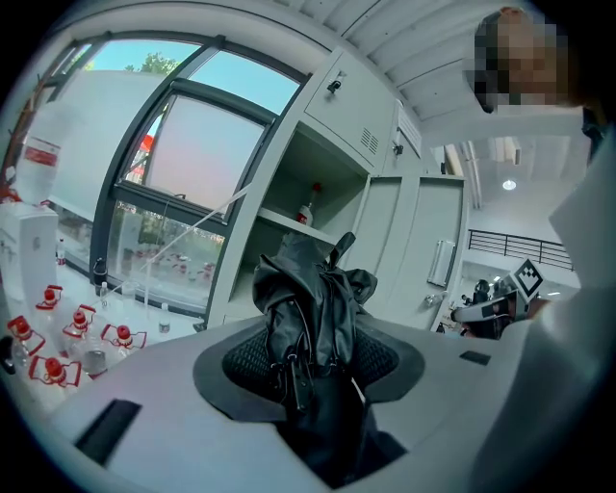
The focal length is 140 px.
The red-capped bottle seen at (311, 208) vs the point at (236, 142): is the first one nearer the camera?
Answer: Yes
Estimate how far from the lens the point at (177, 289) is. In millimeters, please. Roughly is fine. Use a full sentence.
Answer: The distance between the lens and the point at (177, 289) is 1053 millimeters.
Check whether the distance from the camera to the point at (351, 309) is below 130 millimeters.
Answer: Yes
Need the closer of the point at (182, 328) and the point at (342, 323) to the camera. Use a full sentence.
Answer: In this photo, of the point at (182, 328) and the point at (342, 323), the one closer to the camera is the point at (342, 323).
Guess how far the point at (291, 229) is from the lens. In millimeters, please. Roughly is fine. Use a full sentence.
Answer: The depth of the point at (291, 229) is 406 millimeters.
